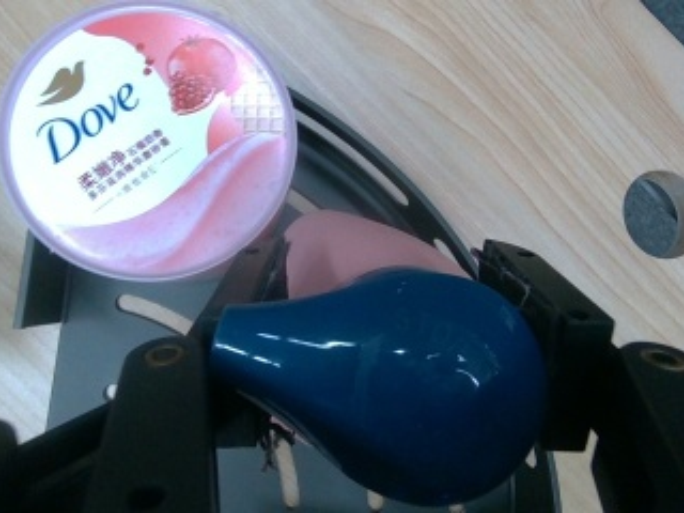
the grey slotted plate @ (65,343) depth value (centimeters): 21
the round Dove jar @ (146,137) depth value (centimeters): 15
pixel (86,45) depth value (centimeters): 15
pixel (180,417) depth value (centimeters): 6
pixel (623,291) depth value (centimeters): 25
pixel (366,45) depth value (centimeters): 24
